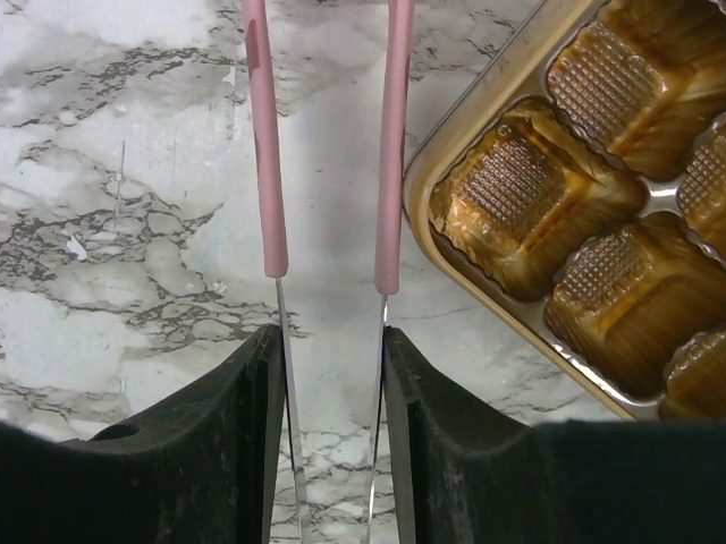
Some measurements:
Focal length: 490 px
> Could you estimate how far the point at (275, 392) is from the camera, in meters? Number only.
0.124
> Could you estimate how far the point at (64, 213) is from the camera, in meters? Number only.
0.178
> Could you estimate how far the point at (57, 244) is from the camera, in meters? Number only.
0.181
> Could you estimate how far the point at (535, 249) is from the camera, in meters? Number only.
0.170
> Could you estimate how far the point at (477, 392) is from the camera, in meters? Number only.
0.197
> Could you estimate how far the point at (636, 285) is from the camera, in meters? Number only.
0.171
